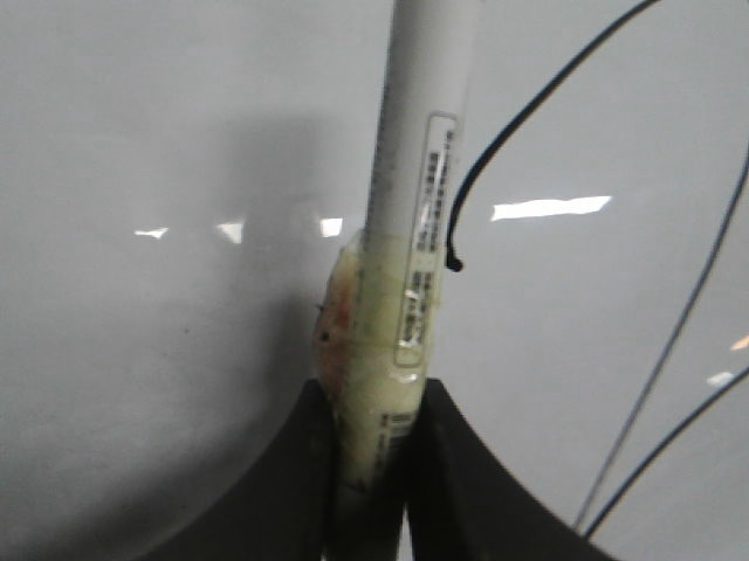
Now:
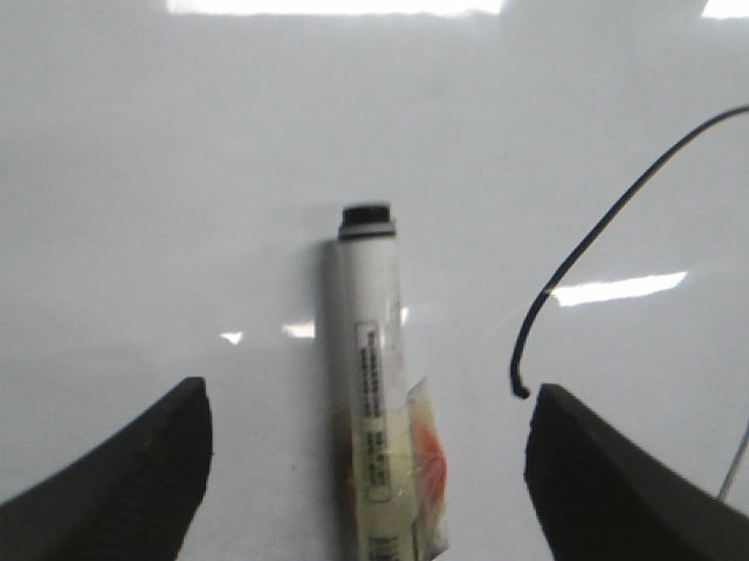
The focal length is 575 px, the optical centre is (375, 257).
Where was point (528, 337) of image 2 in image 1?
[472, 204]
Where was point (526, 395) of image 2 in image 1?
[458, 268]
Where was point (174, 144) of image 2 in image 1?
out of view
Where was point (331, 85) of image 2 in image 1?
out of view
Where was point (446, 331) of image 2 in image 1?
hidden
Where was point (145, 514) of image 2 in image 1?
on the gripper
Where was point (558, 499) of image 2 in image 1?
on the gripper
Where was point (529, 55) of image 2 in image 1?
out of view
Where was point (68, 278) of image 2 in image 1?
out of view
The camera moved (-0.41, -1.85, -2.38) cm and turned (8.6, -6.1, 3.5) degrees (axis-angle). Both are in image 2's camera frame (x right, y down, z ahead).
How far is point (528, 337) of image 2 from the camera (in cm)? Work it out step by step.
In image 1: (472, 204)
Lens distortion: small
Without the rotation = (472, 204) rotated by (-8.6, 6.1, -3.5) degrees = (535, 282)
Parallax in y = 282 - 337 = -55 px
Pixels from centre = 282 - 257 = 25 px
Depth = (focal length * move down - pixels from centre * move ahead) / parallax = (575 * (-1.85) - 25 * (-2.38)) / (-55) = (-1063.75 - (-59.5)) / (-55) = -1004.25 / (-55) = 18.3 cm
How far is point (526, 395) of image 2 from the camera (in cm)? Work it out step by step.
In image 1: (458, 268)
Lens distortion: small
Without the rotation = (458, 268) rotated by (-8.6, 6.1, -3.5) degrees = (527, 349)
Parallax in y = 349 - 395 = -46 px
Pixels from centre = 349 - 257 = 92 px
Depth = (focal length * move down - pixels from centre * move ahead) / parallax = (575 * (-1.85) - 92 * (-2.38)) / (-46) = (-1063.75 - (-218.96)) / (-46) = -844.79 / (-46) = 18.4 cm
